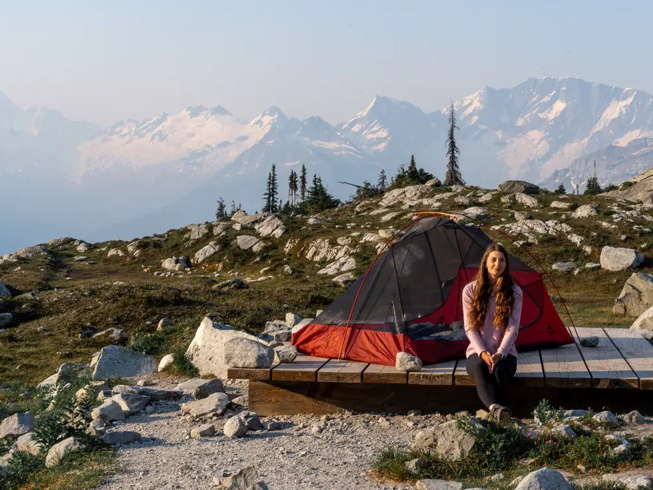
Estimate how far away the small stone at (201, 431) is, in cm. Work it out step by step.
Edge pixels: (189, 433), (215, 429)
Real span: about 36.7 cm
Span in pixels = sqrt((215 - 189)^2 + (433 - 429)^2) = 26 px
Focal length: about 670 px
Depth = focal length * real span / span in pixels = 670 * 36.7 / 26 = 945.7 cm
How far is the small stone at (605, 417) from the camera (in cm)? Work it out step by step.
Edge pixels: (592, 418), (618, 420)
Real span: about 32.2 cm
Span in pixels = sqrt((618 - 592)^2 + (420 - 418)^2) = 26 px
Depth = focal length * real span / span in pixels = 670 * 32.2 / 26 = 829.8 cm
